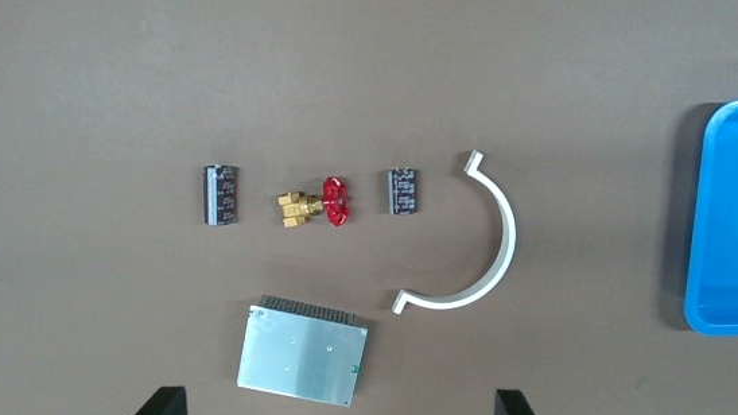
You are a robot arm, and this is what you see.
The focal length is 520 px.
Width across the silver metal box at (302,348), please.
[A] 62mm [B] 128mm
[B]
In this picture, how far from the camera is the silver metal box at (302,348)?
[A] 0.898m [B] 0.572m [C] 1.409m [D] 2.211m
[B]
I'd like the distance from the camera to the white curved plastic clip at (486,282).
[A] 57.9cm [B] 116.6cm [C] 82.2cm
[A]
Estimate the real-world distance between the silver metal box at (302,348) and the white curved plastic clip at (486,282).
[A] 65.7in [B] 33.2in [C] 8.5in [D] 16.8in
[C]
